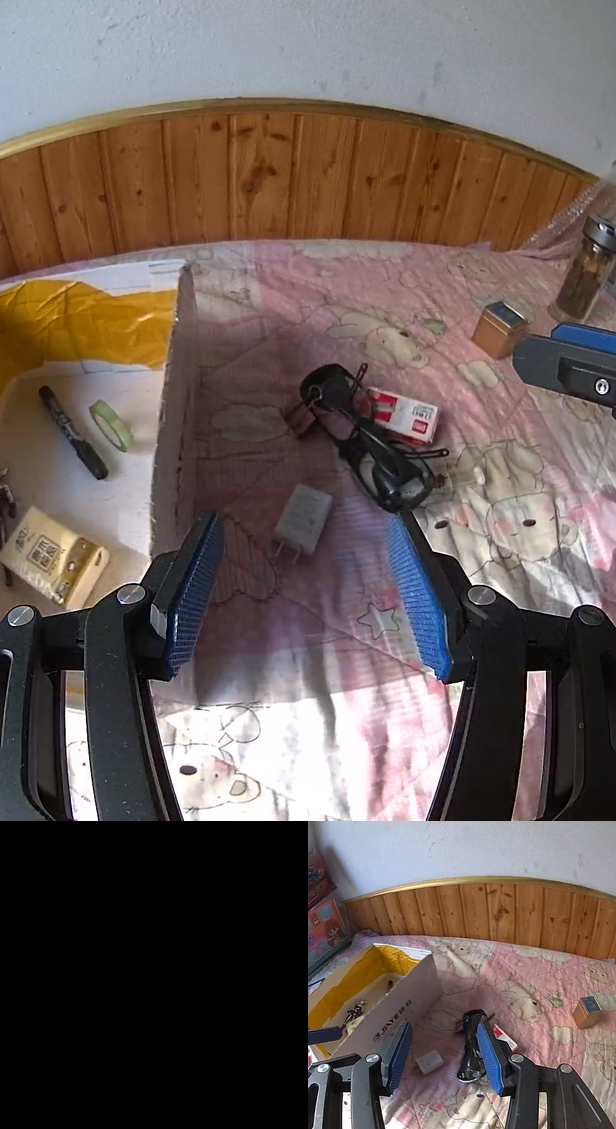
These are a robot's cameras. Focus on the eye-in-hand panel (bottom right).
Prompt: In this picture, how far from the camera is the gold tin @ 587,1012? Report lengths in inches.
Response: 10.7 in.

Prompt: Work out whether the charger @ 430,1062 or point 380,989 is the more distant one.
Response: Point 380,989.

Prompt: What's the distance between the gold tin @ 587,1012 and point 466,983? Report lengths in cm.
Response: 29.9 cm.

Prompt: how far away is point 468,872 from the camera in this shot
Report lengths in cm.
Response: 48.3 cm.

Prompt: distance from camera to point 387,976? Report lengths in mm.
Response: 499 mm.

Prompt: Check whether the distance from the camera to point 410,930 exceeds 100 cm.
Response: No.

